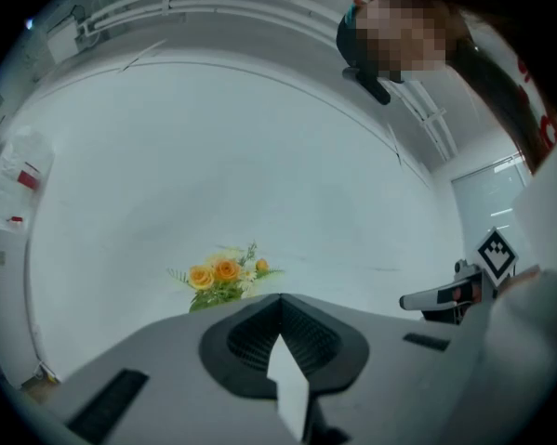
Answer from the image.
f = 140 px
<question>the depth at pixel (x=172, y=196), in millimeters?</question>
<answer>372 mm or so.</answer>
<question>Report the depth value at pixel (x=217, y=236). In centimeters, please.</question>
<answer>Maybe 39.8 cm.</answer>
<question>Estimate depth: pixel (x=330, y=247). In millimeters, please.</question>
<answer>Around 525 mm.</answer>
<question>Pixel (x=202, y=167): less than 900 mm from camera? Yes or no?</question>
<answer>Yes</answer>
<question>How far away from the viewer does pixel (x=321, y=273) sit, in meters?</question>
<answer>Depth: 0.487 m.</answer>
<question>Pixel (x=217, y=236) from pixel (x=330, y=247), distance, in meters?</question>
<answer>I'd say 0.411 m.</answer>
